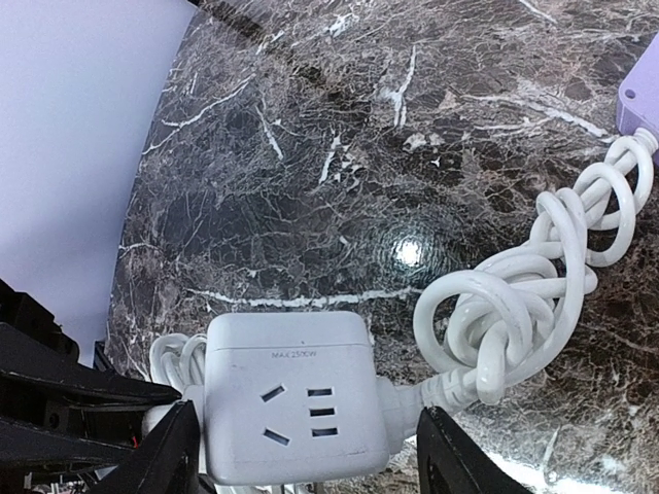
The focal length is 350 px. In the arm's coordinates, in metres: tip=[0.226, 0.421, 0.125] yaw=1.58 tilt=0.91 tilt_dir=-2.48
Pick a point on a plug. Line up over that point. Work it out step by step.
Plug: pixel (293, 416)
Spot straight below the gripper: (321, 426)
Offset right in the picture ≈ -0.006 m
Offset up in the picture ≈ 0.003 m
Picture right, in the arm's axes = (cos(yaw), sin(yaw)) = (cos(1.58), sin(1.58)) = (-0.009, 1.000)
Picture up, in the arm's axes = (-sin(yaw), cos(yaw)) = (-1.000, -0.009)
Move = offset right * picture right + offset up * picture up = -0.006 * (-0.009, 1.000) + 0.003 * (-1.000, -0.009) = (-0.003, -0.006) m
Target = tip + move = (0.226, 0.421) + (-0.003, -0.006) = (0.223, 0.415) m
Distance to move = sqrt((-0.003)^2 + (-0.006)^2) = 0.007 m
Already lined up (within 0.02 m)? 0.007 < 0.02, so yes
